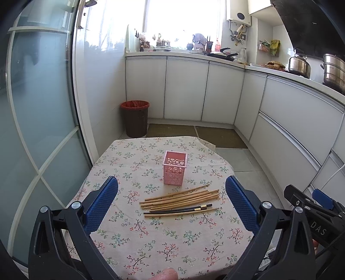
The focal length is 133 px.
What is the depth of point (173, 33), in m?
1.385
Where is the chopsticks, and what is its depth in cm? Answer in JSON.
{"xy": [181, 201], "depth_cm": 40.2}
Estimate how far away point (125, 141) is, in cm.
67.5
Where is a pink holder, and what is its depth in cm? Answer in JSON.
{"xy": [174, 168], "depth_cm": 42.3}
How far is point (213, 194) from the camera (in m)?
0.427
